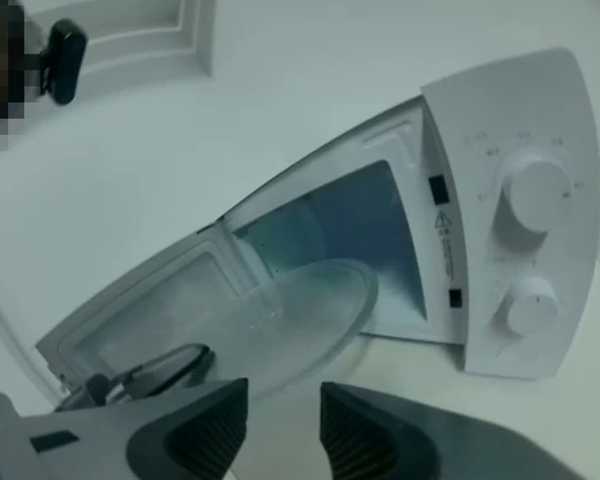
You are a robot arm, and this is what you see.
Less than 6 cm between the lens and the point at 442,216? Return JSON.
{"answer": false}
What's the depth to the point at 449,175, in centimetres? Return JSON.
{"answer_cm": 11.9}
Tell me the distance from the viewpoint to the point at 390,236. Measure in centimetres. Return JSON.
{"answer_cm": 43.2}
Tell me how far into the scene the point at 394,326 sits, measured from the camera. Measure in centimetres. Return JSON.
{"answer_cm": 23.9}
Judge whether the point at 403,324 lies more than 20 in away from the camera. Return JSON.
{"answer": false}
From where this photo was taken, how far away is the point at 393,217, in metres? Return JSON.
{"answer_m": 0.419}
